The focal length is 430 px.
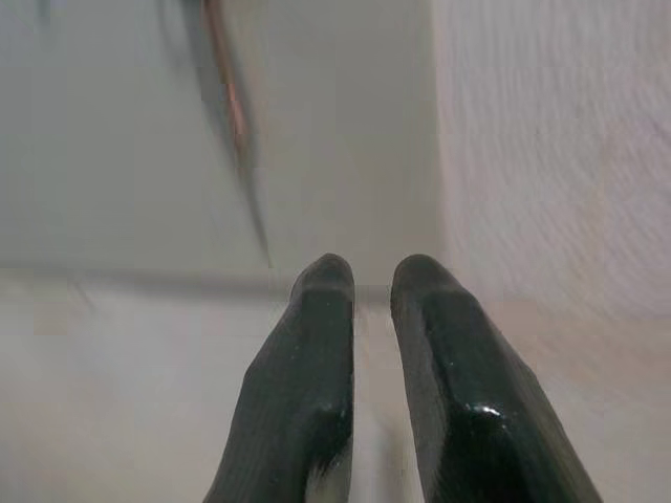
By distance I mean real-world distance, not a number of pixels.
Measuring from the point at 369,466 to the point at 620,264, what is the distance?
139 mm

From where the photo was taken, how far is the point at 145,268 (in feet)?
0.632

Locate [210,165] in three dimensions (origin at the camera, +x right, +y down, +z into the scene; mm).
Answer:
(-44, -28, 149)

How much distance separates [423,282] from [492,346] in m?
0.021

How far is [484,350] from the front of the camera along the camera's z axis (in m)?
0.064

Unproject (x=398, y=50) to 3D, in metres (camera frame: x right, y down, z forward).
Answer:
(0.016, -0.050, 0.111)

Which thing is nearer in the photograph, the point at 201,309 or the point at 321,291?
the point at 321,291

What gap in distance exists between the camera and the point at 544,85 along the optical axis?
0.105 metres

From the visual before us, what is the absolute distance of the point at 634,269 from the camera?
0.117m

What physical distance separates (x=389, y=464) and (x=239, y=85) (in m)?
0.167

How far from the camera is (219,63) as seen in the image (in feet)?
0.428

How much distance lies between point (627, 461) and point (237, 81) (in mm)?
182

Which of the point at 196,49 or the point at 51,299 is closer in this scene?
the point at 196,49

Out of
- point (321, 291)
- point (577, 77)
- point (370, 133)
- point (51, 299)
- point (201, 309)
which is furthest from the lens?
point (51, 299)

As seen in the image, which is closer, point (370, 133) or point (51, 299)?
point (370, 133)

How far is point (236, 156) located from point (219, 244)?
3.9 centimetres

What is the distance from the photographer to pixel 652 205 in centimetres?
10.9

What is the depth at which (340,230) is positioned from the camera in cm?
14.3

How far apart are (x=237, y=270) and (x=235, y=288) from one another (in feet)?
0.033

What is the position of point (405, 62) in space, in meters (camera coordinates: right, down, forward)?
(0.018, -0.048, 0.112)

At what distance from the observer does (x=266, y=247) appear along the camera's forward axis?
6.22 inches

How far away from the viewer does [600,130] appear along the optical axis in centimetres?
10.5

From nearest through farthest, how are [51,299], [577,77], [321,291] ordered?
[321,291] < [577,77] < [51,299]
